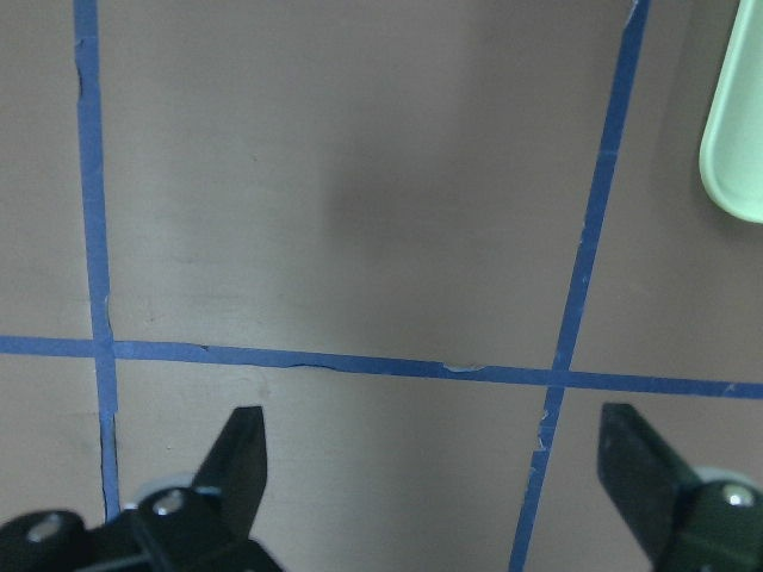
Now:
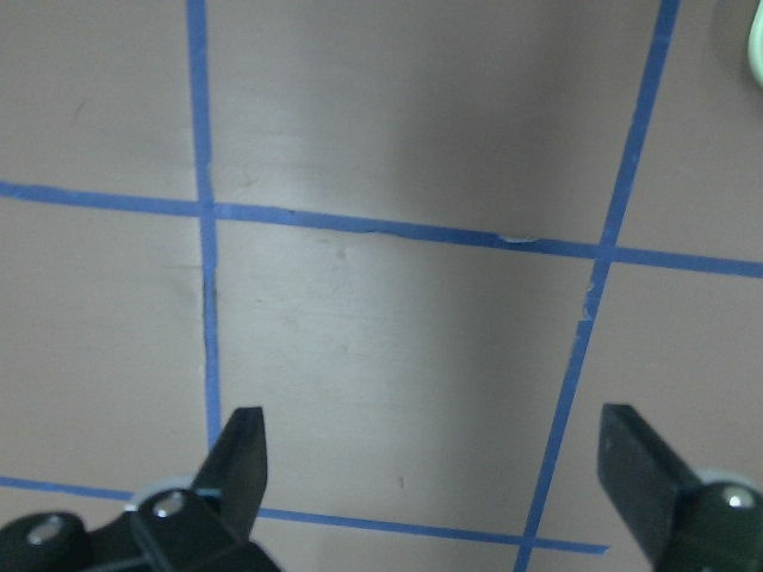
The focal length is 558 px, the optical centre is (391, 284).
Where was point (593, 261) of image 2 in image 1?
[545, 388]
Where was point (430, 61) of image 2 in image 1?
[358, 183]
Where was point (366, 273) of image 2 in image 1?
[294, 412]
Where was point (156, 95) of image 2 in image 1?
[40, 223]
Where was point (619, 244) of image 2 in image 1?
[573, 369]
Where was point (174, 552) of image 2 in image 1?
on the gripper
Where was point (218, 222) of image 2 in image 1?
[118, 362]
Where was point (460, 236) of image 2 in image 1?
[400, 367]
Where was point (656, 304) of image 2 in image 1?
hidden
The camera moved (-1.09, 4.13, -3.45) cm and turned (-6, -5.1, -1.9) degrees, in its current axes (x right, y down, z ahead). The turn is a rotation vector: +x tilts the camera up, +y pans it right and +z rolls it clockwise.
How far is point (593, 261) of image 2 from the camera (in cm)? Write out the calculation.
In image 1: (545, 388)
Lens distortion: small
Without the rotation = (545, 388) rotated by (6, 5.1, 1.9) degrees = (595, 336)
Shift in y = 336 - 261 = 75 px
Pixels from centre = 336 - 284 = 52 px
Depth = (focal length × move down - pixels from centre × move ahead) / shift = (558 × 4.13 - 52 × (-3.45)) / 75 = (2304.54 - (-179.4)) / 75 = 2483.94 / 75 = 33.1 cm
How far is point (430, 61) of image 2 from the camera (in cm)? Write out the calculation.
In image 1: (358, 183)
Lens distortion: small
Without the rotation = (358, 183) rotated by (6, 5.1, 1.9) degrees = (412, 121)
Shift in y = 121 - 61 = 60 px
Pixels from centre = 121 - 284 = -163 px
Depth = (focal length × move down - pixels from centre × move ahead) / shift = (558 × 4.13 - (-163) × (-3.45)) / 60 = (2304.54 - 562.35) / 60 = 1742.19 / 60 = 29.0 cm
